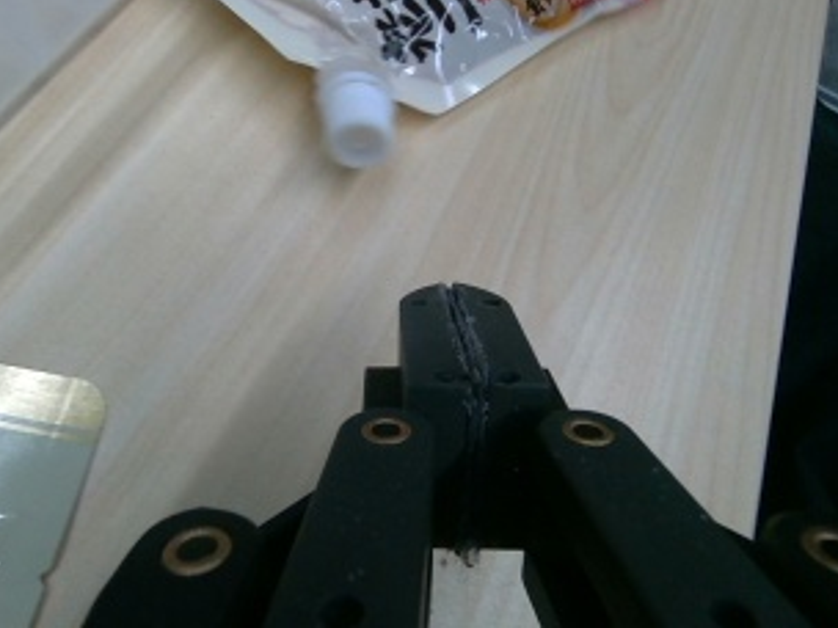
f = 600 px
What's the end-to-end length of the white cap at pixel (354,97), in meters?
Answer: 0.030
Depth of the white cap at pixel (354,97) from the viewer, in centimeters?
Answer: 16.4
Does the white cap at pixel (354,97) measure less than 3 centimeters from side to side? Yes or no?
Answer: yes
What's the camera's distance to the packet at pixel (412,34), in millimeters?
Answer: 192
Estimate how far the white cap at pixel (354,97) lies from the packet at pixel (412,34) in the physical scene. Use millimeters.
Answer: 44
